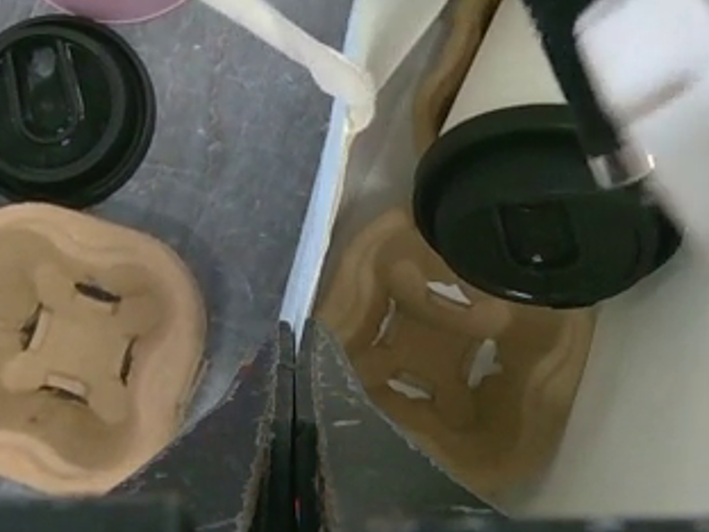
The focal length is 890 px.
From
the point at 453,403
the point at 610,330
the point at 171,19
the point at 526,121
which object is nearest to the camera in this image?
the point at 526,121

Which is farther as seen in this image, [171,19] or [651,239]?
[171,19]

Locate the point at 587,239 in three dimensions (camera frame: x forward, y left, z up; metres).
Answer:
(0.290, -0.074, 0.009)

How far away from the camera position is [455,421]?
366mm

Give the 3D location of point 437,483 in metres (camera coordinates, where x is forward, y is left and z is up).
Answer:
(0.086, -0.008, -0.021)

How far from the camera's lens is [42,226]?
34.2 centimetres

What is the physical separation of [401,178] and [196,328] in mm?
99

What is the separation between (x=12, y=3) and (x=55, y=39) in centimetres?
4.1

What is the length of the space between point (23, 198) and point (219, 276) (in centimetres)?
9.3

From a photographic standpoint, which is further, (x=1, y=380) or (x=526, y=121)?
(x=1, y=380)

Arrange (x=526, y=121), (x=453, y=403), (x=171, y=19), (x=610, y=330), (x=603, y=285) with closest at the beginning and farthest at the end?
(x=526, y=121), (x=603, y=285), (x=610, y=330), (x=453, y=403), (x=171, y=19)

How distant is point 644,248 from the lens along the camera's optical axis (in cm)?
28.6

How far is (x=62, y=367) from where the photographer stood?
37.6cm

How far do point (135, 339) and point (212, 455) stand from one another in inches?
11.63

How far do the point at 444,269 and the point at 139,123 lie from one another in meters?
0.154

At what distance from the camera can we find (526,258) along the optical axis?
303mm

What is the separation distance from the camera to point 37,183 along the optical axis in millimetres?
379

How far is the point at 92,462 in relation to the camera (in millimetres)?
339

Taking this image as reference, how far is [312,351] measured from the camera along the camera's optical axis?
13.0 cm

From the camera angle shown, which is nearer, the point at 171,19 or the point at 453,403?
the point at 453,403

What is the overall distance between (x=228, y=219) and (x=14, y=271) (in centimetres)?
9.5

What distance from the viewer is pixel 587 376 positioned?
1.139ft

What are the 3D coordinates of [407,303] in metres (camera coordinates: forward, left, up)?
(0.362, -0.021, -0.015)
